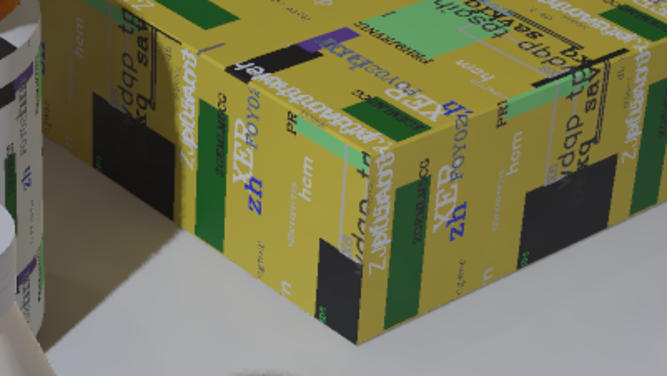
<question>Please tell me the depth of the box located at (424, 62) as seen from the camera. Tell me briefly.</question>
<answer>The box located at (424, 62) sits about 57.1 cm away.</answer>
<question>Find the distance between the point at (573, 160) and the box located at (424, 62). Tell me briefly.</question>
<answer>It comes to 5.2 cm.</answer>
<question>distance camera the point at (288, 40)
Tell me briefly.</question>
<answer>Around 57.7 cm.</answer>
<question>I need to know if the point at (350, 331) is closer than 30 cm to the camera.</question>
<answer>no</answer>
<question>distance from camera to the point at (573, 160)? Tell me briefly.</question>
<answer>Somewhere near 58.7 cm.</answer>
<question>Guess how far the point at (611, 15) is from the lens. Tell me briefly.</question>
<answer>60.4 cm, roughly.</answer>
